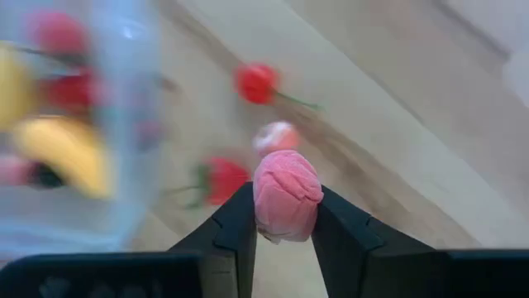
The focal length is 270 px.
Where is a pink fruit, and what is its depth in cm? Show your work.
Pixel: (286, 194)
Edges: (253, 195), (323, 195)
Size in pixels = 323 - 253 = 70 px
True size ≈ 2.4 cm
Depth = focal length · true size / size in pixels = 270 · 2.4 / 70 = 9.3 cm
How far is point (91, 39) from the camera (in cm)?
19.7
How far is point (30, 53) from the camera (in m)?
0.204
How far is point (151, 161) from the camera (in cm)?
20.4
